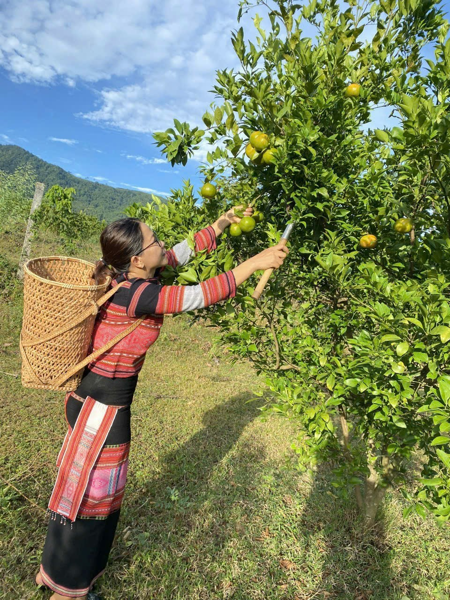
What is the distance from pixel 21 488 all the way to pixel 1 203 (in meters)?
7.64

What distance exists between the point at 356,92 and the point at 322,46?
0.88 ft

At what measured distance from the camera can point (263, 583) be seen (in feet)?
8.00

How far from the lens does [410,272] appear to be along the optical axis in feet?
6.43

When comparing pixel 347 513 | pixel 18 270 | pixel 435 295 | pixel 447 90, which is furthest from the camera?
pixel 18 270

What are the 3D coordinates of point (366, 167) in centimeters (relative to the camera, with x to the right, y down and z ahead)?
(74, -69, 196)

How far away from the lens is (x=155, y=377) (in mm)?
5691

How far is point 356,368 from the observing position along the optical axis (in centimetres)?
166

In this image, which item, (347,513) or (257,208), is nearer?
(257,208)

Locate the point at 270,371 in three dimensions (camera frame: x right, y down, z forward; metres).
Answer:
(0.27, 0.42, 2.22)

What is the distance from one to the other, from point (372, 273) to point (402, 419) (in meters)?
0.66

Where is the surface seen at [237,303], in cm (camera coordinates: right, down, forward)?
(7, 2, 192)

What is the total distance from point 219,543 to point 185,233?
224 centimetres

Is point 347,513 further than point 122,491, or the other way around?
point 347,513

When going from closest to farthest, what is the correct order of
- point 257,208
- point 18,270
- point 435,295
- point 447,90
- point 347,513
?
1. point 435,295
2. point 447,90
3. point 257,208
4. point 347,513
5. point 18,270

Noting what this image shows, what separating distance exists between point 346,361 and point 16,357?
16.7 ft

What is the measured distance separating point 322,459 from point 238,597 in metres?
1.05

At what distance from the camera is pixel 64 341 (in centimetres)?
167

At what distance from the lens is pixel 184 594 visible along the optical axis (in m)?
2.30

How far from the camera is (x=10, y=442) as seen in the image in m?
3.53

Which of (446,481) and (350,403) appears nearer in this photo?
(446,481)

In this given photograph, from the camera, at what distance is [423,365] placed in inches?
65.2

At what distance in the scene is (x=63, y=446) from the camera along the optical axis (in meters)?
1.98
